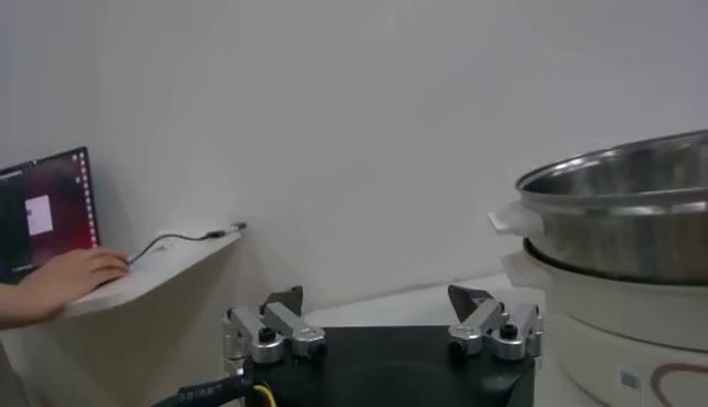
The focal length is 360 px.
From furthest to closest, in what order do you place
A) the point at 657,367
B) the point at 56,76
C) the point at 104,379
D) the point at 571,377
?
the point at 104,379 → the point at 56,76 → the point at 571,377 → the point at 657,367

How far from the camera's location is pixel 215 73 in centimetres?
73.0

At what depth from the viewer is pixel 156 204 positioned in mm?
796

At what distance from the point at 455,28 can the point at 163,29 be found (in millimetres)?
576

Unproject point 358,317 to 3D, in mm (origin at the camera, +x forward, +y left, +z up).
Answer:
(686, -3, -210)

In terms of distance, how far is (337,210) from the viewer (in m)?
0.745

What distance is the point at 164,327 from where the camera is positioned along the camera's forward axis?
0.840 metres

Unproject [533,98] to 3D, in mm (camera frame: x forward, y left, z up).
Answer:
(661, -323, 197)

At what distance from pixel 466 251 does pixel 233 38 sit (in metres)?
0.626

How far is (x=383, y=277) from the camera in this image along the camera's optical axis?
75.8cm

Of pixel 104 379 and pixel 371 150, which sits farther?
pixel 104 379

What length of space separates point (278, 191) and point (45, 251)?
1.823 ft

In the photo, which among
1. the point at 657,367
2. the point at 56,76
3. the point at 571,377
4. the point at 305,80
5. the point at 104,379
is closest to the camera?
the point at 657,367

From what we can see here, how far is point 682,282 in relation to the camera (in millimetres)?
257

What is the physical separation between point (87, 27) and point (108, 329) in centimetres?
67.5

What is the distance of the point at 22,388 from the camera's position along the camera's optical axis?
0.888 meters

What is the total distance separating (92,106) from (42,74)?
131mm

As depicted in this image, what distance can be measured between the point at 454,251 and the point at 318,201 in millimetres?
293

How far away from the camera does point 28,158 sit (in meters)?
0.824

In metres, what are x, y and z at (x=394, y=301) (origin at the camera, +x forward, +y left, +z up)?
(0.719, -0.073, -0.187)

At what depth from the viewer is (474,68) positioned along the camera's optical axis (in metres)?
0.666

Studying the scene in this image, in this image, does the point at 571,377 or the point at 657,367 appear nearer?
the point at 657,367

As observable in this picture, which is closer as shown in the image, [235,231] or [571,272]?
[571,272]
